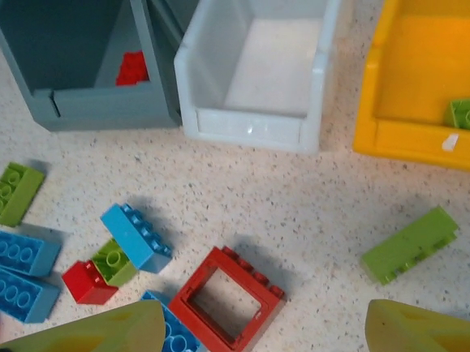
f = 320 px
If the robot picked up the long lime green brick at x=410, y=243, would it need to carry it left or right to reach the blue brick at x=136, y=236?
left
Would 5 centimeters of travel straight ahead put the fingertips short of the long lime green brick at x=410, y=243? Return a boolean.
true
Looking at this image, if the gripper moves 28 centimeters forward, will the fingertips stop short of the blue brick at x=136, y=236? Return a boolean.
false
